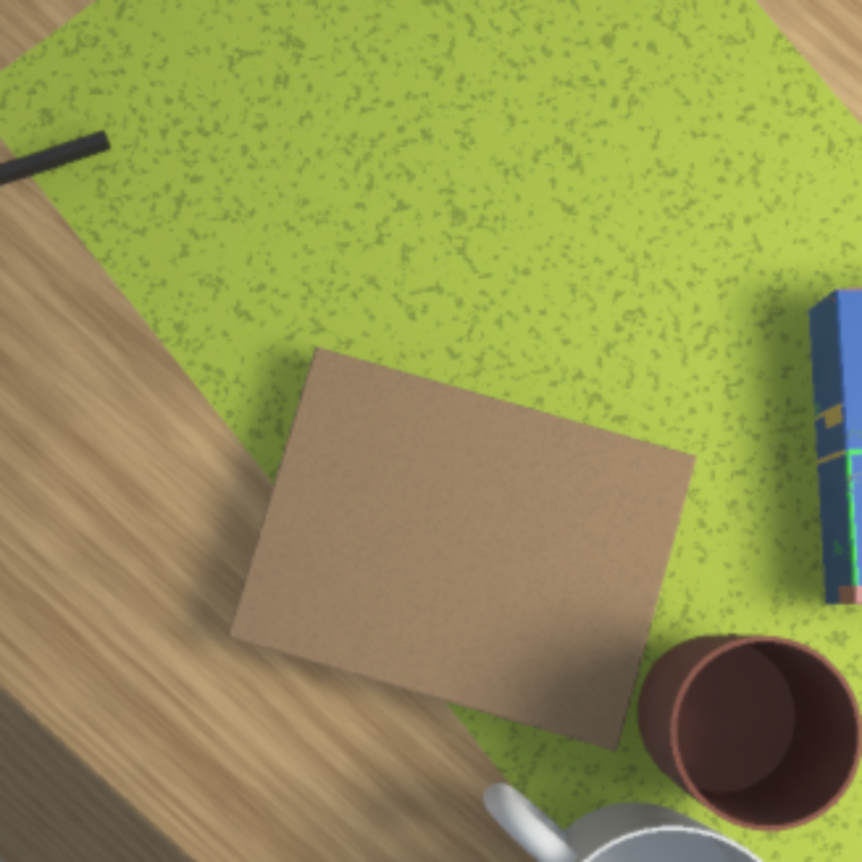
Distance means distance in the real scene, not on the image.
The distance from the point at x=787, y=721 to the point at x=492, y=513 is 13.3 cm.
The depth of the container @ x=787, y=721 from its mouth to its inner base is 7.0 cm.
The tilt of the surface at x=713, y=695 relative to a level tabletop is 0 degrees.
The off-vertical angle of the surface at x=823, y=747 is 1 degree.
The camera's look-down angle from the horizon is 82 degrees.
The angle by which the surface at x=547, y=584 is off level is 0 degrees.
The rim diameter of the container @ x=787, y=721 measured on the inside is 5.7 cm.
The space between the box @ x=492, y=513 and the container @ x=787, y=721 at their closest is 0.5 cm.
